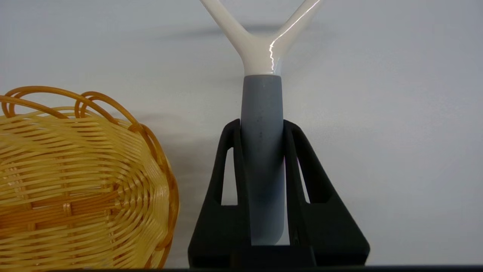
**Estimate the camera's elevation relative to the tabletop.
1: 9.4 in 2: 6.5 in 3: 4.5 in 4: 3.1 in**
2

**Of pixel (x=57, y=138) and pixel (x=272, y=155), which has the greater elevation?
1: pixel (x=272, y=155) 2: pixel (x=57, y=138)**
1

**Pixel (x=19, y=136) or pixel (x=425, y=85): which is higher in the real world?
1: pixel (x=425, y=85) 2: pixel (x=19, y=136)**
2

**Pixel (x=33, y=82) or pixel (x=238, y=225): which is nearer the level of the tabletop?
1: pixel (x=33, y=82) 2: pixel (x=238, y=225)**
1

